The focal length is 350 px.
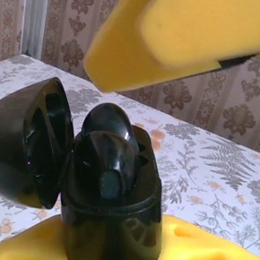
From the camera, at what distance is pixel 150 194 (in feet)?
0.217

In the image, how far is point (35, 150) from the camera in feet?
0.226

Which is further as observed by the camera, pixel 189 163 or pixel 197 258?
pixel 189 163

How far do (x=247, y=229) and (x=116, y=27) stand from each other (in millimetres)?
439

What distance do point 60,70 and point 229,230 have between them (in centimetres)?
51.6

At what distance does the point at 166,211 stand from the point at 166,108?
360 mm

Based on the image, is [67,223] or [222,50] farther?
[222,50]

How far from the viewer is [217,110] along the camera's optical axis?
762 mm

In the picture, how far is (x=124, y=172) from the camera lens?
0.064 m

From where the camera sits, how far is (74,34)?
835 mm

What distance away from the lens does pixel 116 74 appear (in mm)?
135

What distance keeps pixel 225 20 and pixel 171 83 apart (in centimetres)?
70.6

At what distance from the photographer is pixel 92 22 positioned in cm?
80.3

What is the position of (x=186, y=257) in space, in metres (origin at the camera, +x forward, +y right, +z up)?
(0.071, 0.011, -0.025)

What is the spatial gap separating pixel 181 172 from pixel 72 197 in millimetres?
525

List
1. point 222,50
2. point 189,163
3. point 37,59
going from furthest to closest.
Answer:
point 37,59
point 189,163
point 222,50

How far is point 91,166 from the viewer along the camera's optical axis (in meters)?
0.066

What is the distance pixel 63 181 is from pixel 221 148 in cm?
63.2

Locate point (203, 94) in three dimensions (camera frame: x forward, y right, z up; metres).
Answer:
(0.762, 0.156, 0.077)

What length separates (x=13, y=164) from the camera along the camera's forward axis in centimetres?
6.3

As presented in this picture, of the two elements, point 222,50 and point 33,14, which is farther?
point 33,14

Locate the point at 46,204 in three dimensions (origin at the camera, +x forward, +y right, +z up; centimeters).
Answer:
(6.9, -1.7, -1.5)

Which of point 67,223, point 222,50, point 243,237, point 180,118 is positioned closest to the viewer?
point 67,223
